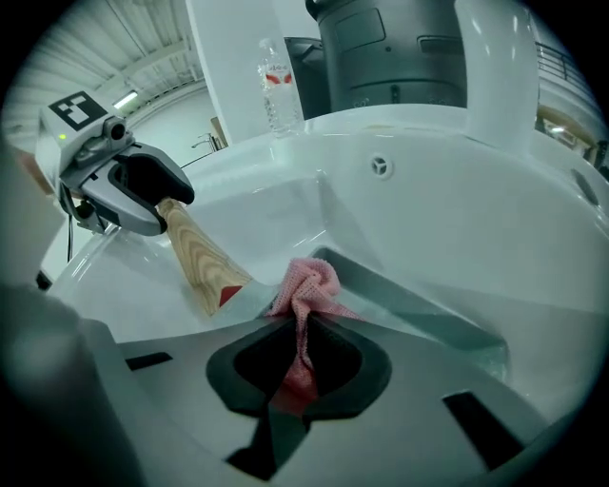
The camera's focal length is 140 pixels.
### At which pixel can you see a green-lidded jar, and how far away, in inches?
Can't see any green-lidded jar.

### Give the depth of the surface at (369, 136) relative to the camera. Give it in inches.
About 4.6 inches.

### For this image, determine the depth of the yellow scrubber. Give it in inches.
Not in this picture.

